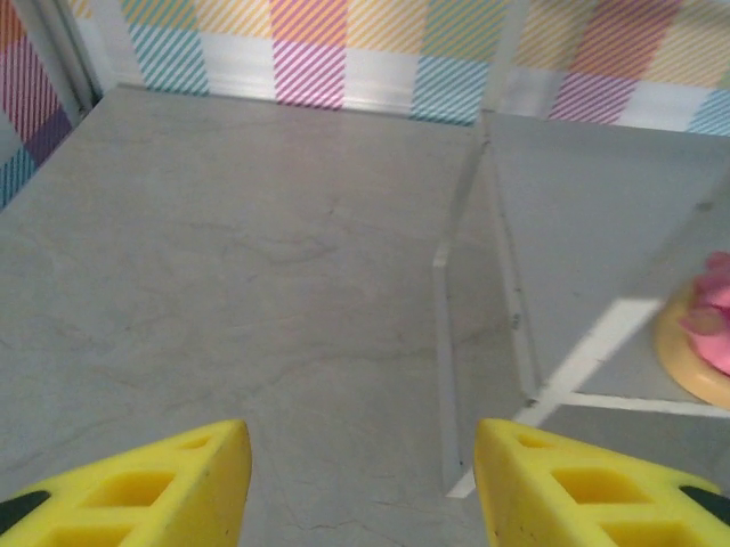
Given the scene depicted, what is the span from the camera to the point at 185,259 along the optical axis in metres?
0.41

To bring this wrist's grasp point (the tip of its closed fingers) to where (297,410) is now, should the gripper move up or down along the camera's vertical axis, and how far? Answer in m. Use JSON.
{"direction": "down", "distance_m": 0.064}

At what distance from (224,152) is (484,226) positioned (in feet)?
0.98

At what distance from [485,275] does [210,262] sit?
0.25m

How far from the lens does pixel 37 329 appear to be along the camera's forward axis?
351 millimetres

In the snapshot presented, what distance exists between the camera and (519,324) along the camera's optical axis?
0.19 metres

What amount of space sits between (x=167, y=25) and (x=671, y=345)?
1.933ft

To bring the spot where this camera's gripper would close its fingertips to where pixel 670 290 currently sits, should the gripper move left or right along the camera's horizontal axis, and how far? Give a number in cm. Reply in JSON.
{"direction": "right", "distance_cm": 8.1}

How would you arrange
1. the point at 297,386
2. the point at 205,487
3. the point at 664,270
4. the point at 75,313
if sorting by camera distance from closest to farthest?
the point at 205,487 → the point at 664,270 → the point at 297,386 → the point at 75,313

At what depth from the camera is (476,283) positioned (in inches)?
16.26

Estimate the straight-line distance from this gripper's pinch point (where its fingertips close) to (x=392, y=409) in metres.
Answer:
0.25

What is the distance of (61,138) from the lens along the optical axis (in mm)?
573

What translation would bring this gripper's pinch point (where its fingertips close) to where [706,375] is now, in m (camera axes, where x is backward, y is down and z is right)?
(-0.074, 0.003, 0.130)

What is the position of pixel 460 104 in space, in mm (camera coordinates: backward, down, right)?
(-569, -218, 130)

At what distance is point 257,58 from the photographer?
545 mm

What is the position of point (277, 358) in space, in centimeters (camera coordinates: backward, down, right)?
(-35.1, 6.5, -6.3)

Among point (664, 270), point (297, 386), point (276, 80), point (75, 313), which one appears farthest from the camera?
point (276, 80)

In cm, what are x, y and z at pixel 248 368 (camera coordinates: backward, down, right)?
(-34.3, 7.2, -8.5)

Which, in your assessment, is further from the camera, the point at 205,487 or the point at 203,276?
the point at 203,276

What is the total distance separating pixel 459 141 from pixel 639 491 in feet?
1.75

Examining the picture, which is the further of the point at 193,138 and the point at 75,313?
the point at 193,138

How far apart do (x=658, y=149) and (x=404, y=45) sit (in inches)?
13.13

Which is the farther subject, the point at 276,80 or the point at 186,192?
the point at 276,80

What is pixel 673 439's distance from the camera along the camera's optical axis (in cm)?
33.1

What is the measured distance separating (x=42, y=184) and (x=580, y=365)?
516mm

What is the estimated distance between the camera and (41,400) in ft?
1.04

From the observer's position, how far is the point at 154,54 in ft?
1.81
